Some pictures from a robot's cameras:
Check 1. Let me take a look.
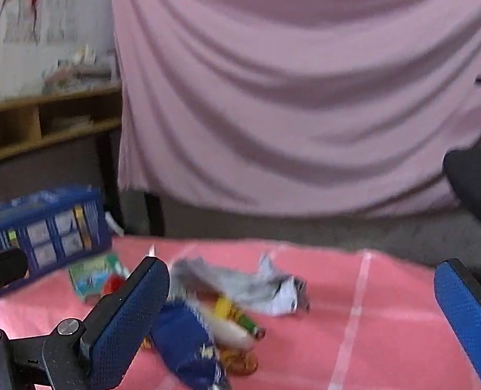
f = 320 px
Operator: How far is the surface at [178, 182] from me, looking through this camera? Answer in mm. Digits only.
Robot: 1225
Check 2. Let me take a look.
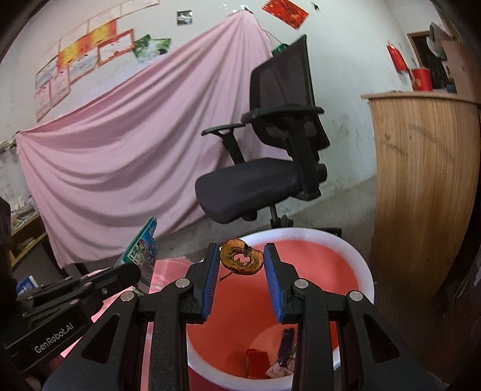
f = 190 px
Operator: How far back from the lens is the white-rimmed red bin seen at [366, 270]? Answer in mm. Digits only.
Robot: 180
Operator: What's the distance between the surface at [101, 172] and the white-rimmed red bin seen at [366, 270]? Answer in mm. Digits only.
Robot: 1176
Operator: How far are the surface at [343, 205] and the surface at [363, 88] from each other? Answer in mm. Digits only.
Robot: 1120
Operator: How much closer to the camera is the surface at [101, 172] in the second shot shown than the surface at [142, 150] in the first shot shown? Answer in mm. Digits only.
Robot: 384
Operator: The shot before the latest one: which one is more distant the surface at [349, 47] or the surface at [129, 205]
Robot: surface at [129, 205]
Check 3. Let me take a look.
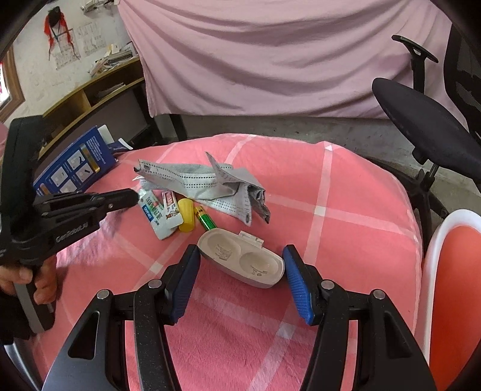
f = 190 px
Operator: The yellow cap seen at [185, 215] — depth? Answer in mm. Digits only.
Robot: 156
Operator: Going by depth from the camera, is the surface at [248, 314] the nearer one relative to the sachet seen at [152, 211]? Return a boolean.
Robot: True
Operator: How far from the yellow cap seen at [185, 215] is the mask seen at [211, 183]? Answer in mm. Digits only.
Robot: 37
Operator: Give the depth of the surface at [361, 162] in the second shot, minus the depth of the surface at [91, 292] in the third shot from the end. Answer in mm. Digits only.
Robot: 1062
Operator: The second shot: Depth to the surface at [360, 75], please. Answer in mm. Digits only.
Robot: 1121
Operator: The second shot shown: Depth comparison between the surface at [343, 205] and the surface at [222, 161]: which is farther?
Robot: surface at [343, 205]
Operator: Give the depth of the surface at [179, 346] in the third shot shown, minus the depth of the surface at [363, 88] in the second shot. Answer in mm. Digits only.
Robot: -1081
